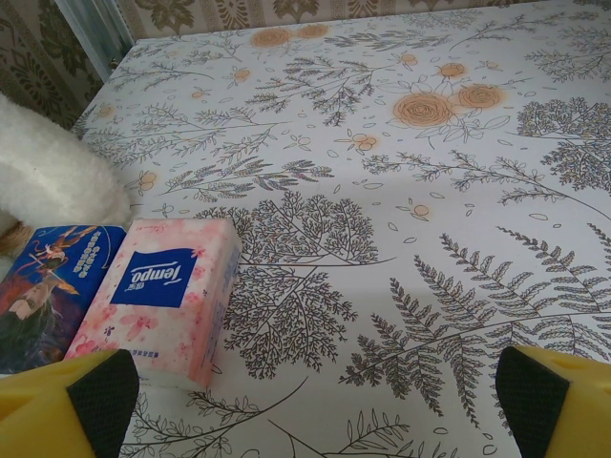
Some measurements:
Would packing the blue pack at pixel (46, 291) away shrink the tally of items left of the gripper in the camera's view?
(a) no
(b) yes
b
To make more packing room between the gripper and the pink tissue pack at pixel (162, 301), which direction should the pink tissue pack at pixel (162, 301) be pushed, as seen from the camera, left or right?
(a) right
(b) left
b
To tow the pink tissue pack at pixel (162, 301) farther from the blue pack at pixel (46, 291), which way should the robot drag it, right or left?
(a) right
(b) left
a
